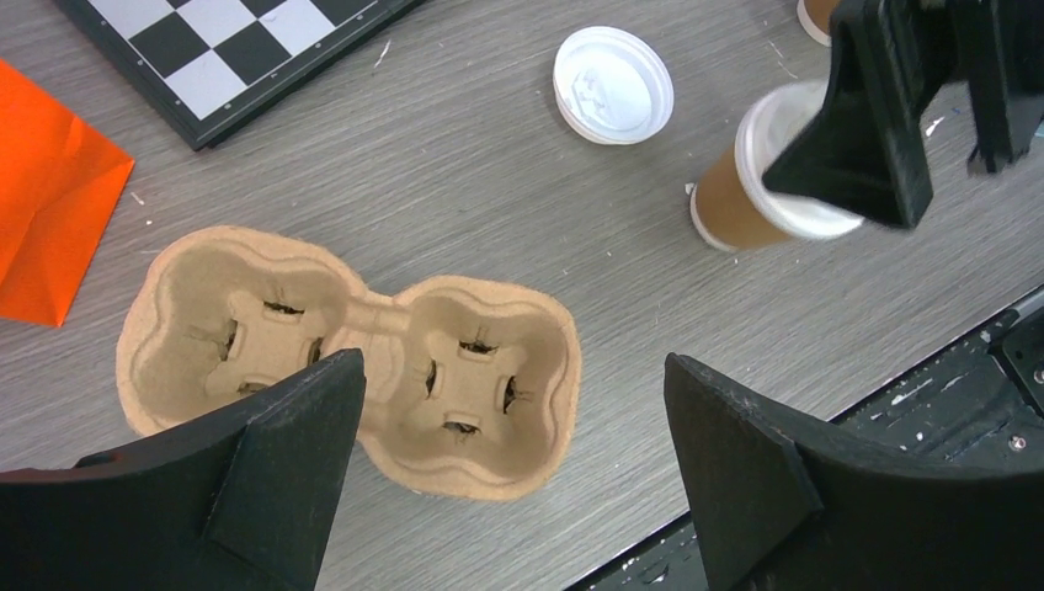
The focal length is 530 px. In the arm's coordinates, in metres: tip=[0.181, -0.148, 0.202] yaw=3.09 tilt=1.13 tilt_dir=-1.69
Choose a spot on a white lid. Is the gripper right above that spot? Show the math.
White lid: at (614, 91)
Spot straight below the gripper: (475, 398)
Gap right in the picture ~ 0.098 m
Gap up in the picture ~ 0.225 m
Picture right, in the arm's axes = (cos(yaw), sin(yaw)) = (cos(3.09), sin(3.09)) = (-0.999, 0.052)
Picture up, in the arm's axes = (-sin(yaw), cos(yaw)) = (-0.052, -0.999)
Move = gap right * picture right + gap up * picture up = 0.098 * (-0.999, 0.052) + 0.225 * (-0.052, -0.999) = (-0.110, -0.220) m
Goal = tip + move = (0.181, -0.148) + (-0.110, -0.220) = (0.071, -0.368) m
Distance to move = sqrt((-0.110)**2 + (-0.220)**2) = 0.246 m
Lined up (within 0.02 m)? 0.246 >= 0.02, so no
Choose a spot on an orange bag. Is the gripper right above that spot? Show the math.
Orange bag: at (67, 166)
Spot straight below the gripper: (475, 398)
Gap right in the picture ~ -0.223 m
Gap up in the picture ~ 0.118 m
Picture right, in the arm's axes = (cos(yaw), sin(yaw)) = (cos(3.09), sin(3.09)) = (-0.999, 0.052)
Picture up, in the arm's axes = (-sin(yaw), cos(yaw)) = (-0.052, -0.999)
Move = gap right * picture right + gap up * picture up = -0.223 * (-0.999, 0.052) + 0.118 * (-0.052, -0.999) = (0.217, -0.129) m
Goal = tip + move = (0.181, -0.148) + (0.217, -0.129) = (0.398, -0.277) m
Distance to move = sqrt(0.217**2 + (-0.129)**2) = 0.252 m
Lined up (within 0.02 m)? 0.252 >= 0.02, so no
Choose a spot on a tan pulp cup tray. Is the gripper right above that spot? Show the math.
Tan pulp cup tray: at (251, 304)
Spot straight below the gripper: (475, 398)
Gap right in the picture ~ -0.124 m
Gap up in the picture ~ 0.049 m
Picture right, in the arm's axes = (cos(yaw), sin(yaw)) = (cos(3.09), sin(3.09)) = (-0.999, 0.052)
Picture up, in the arm's axes = (-sin(yaw), cos(yaw)) = (-0.052, -0.999)
Move = gap right * picture right + gap up * picture up = -0.124 * (-0.999, 0.052) + 0.049 * (-0.052, -0.999) = (0.121, -0.055) m
Goal = tip + move = (0.181, -0.148) + (0.121, -0.055) = (0.302, -0.203) m
Distance to move = sqrt(0.121**2 + (-0.055)**2) = 0.133 m
Lined up (within 0.02 m)? 0.133 >= 0.02, so no
